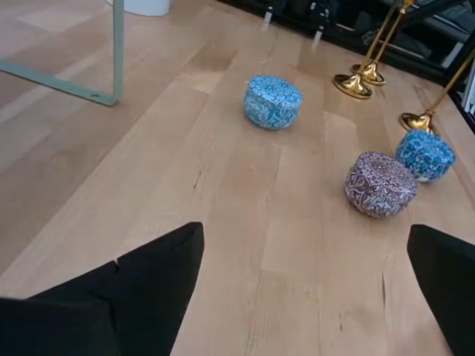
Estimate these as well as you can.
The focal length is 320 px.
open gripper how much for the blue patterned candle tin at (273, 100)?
approx. 0.060 m

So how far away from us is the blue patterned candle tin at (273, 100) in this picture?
approx. 0.337 m

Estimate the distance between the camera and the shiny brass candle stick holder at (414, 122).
approx. 0.490 m

